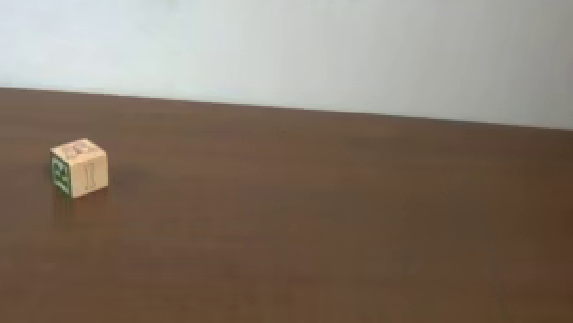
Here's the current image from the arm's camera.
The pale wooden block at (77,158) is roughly 3.9 centimetres across.
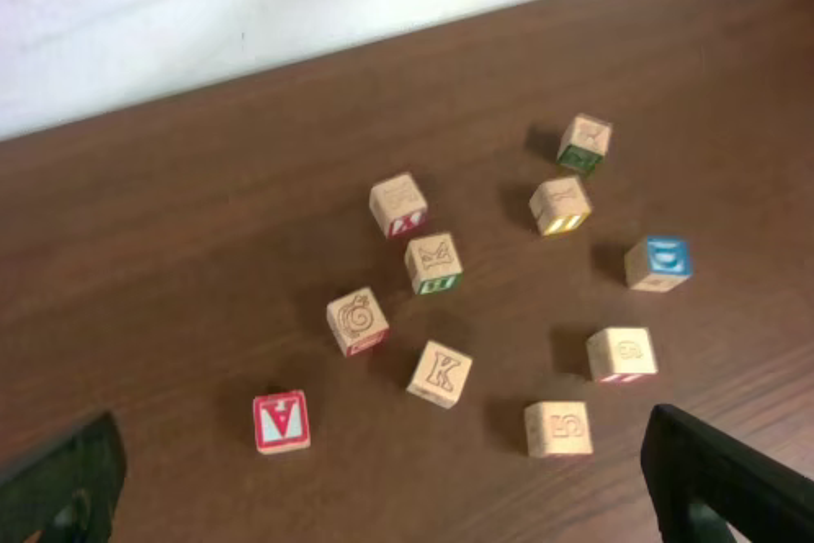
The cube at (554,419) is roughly 3.7 centimetres across.
